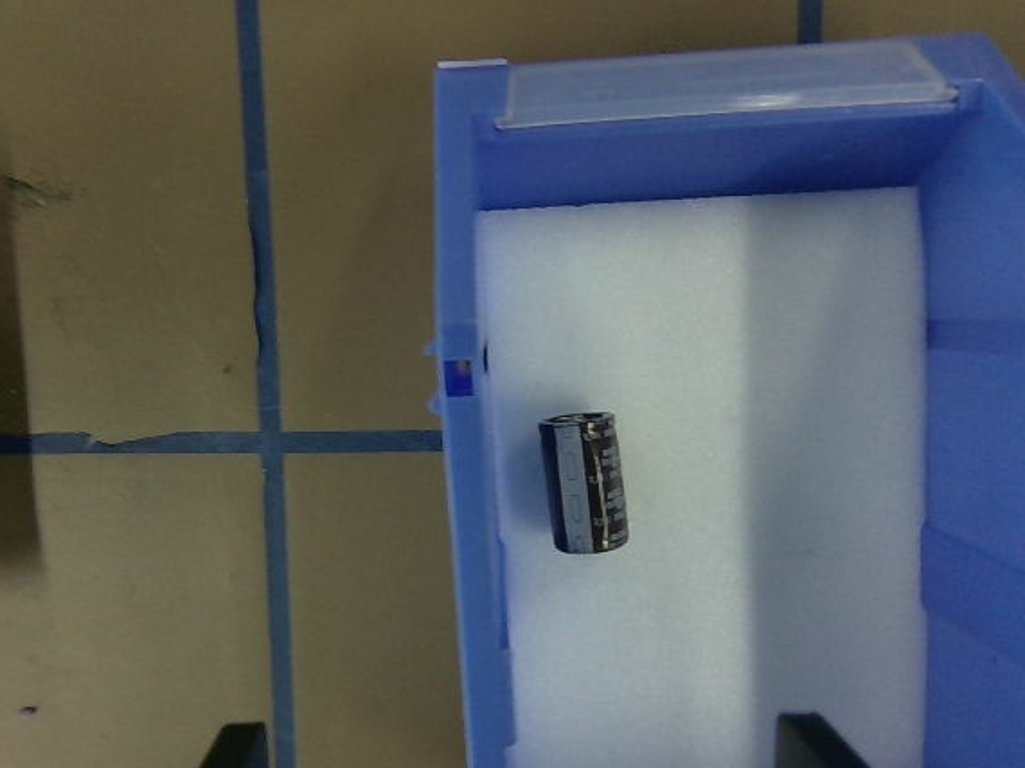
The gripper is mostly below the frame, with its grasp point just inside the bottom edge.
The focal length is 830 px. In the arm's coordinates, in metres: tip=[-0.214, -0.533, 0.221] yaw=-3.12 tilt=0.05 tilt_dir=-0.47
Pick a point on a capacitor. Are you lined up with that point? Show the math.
Capacitor: at (579, 441)
Where the gripper would land: (508, 596)
Offset right in the image ≈ 0.031 m
Offset up in the image ≈ 0.039 m
Image right, in the arm's axes = (cos(yaw), sin(yaw)) = (cos(-3.12), sin(-3.12)) = (-1.000, -0.022)
Image up, in the arm's axes = (-sin(yaw), cos(yaw)) = (0.022, -1.000)
Move = offset right * image right + offset up * image up = 0.031 * (-1.000, -0.022) + 0.039 * (0.022, -1.000) = (-0.030, -0.040) m
Target = tip + move = (-0.214, -0.533) + (-0.030, -0.040) = (-0.244, -0.573) m
Length of the move = sqrt((-0.030)^2 + (-0.040)^2) = 0.050 m
Lined up (within 0.02 m)? 0.050 >= 0.02, so no
